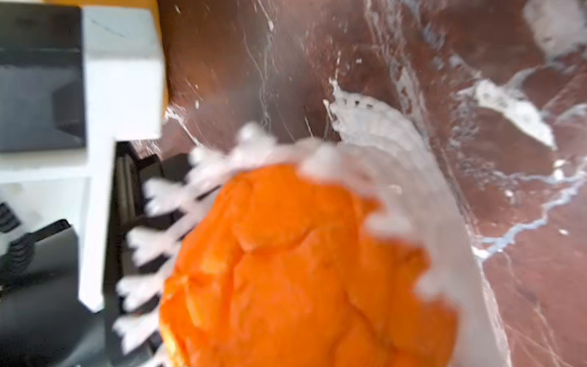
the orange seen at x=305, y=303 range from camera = 8.1 cm
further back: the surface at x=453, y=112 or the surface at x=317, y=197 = The surface at x=453, y=112
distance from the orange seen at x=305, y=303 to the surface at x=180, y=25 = 21.5 cm
